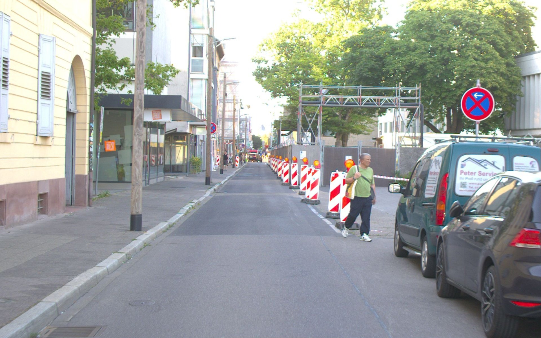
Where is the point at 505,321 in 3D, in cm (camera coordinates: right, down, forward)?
(194, 127, 791)

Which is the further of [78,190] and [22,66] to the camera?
[78,190]

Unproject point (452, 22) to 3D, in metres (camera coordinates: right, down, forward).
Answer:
(13.52, -10.48, 71.23)

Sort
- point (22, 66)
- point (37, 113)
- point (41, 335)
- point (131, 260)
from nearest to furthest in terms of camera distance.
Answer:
point (41, 335) < point (131, 260) < point (22, 66) < point (37, 113)

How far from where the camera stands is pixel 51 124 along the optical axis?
64.2 ft

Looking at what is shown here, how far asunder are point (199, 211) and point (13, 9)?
11.1 metres

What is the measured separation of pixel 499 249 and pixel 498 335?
73 cm

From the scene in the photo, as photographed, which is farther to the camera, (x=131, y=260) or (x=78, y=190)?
(x=78, y=190)

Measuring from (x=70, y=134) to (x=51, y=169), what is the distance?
6.43 ft

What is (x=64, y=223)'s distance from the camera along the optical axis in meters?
18.9

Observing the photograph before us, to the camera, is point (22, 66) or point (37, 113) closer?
point (22, 66)

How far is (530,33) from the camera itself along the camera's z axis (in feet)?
246

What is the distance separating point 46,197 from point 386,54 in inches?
2227

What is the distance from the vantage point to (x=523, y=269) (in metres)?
7.72

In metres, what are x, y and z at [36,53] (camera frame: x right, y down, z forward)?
(-4.45, -2.13, 18.53)

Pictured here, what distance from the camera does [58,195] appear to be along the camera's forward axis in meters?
20.5

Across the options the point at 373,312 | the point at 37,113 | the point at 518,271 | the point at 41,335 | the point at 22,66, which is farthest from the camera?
the point at 37,113

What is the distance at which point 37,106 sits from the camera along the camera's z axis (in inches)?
733

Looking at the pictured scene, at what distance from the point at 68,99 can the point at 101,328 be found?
44.5 feet

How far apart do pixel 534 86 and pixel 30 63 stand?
6105cm

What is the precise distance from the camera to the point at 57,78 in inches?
778

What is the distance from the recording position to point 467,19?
72.8m

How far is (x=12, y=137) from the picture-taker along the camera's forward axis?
16.9m
